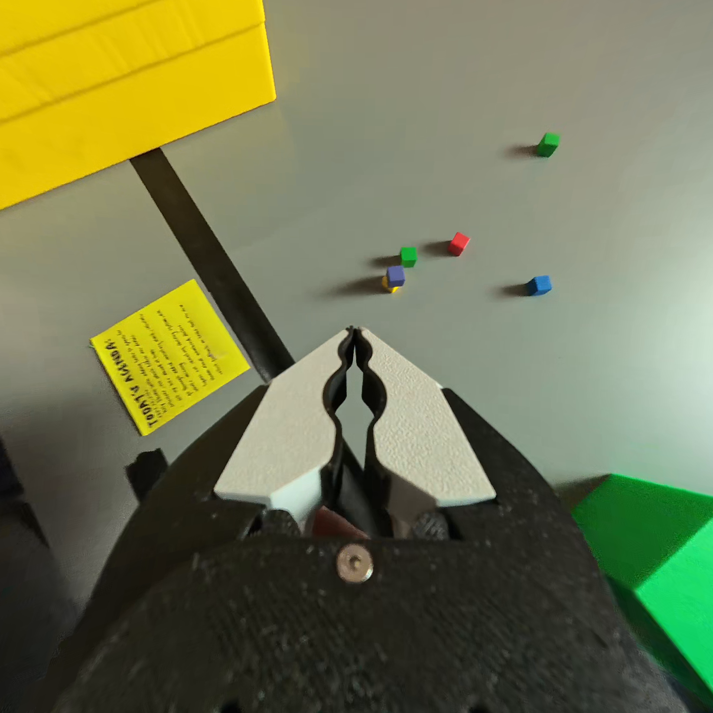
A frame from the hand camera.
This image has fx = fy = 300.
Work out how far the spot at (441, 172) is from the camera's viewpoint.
22.9 cm
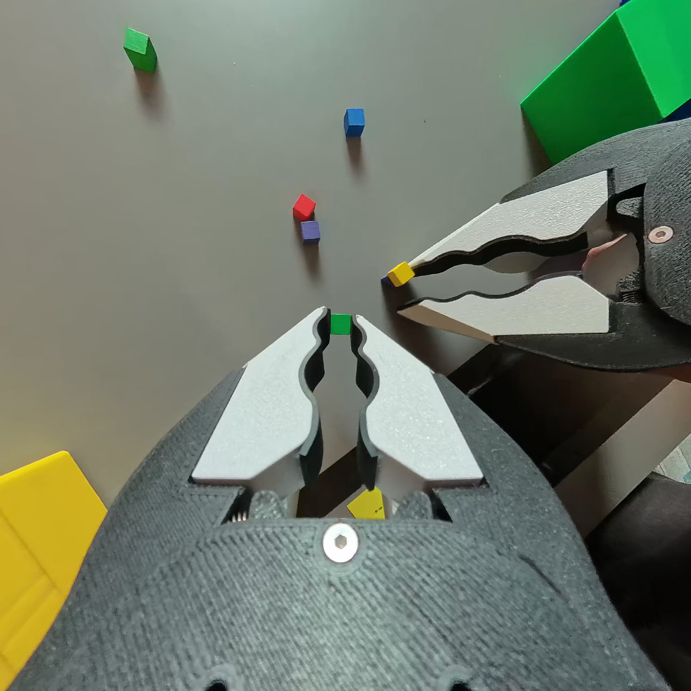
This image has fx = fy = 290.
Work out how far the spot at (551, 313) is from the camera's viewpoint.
12.4 cm
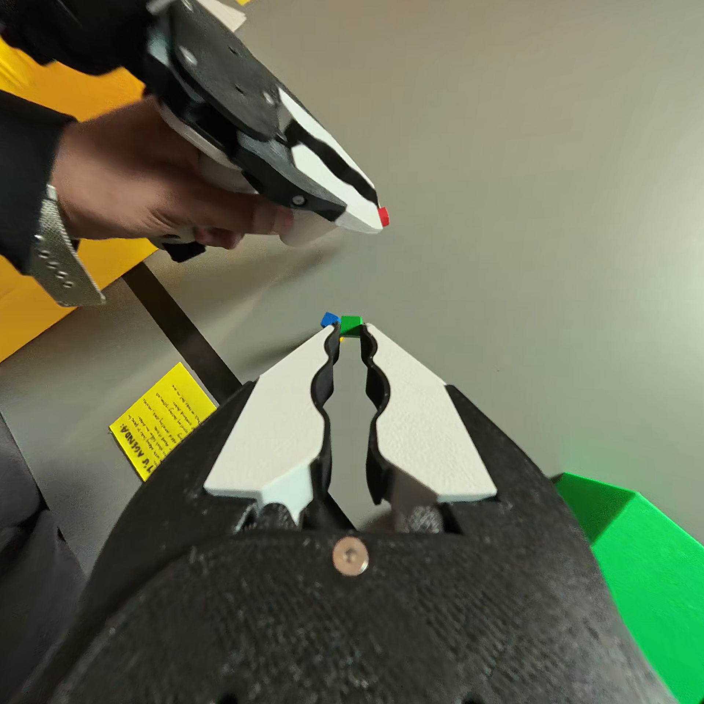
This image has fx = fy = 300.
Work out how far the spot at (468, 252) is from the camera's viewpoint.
24.4 cm
